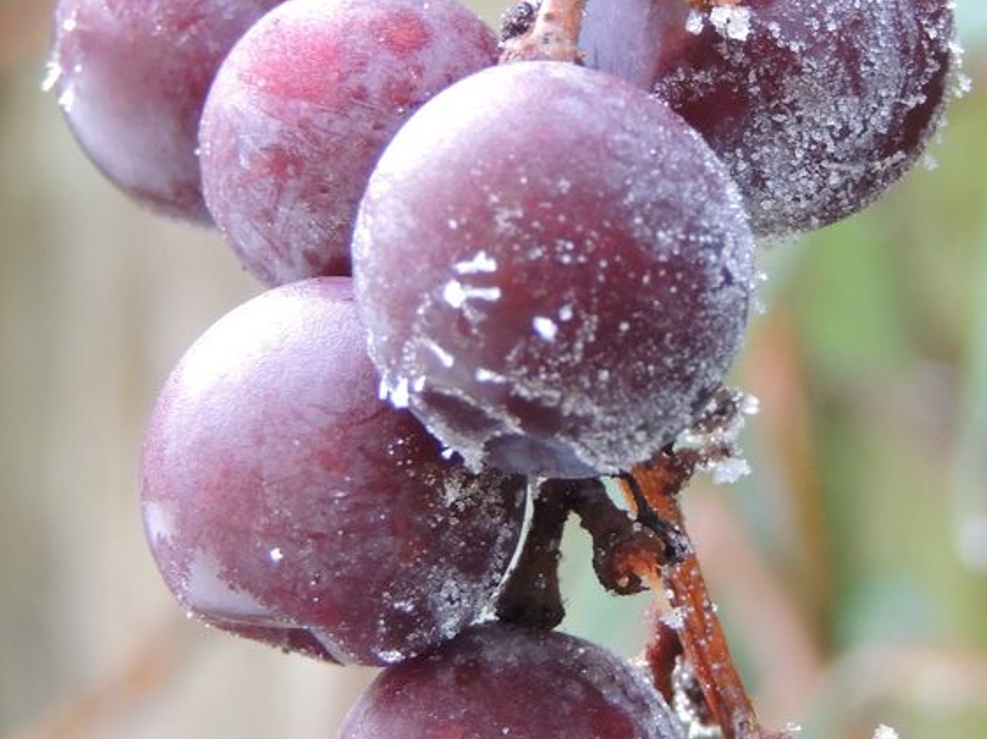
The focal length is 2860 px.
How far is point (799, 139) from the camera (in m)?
0.112
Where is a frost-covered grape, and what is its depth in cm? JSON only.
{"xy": [551, 270], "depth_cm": 10.1}
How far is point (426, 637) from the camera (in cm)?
11.2
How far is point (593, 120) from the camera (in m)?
0.101
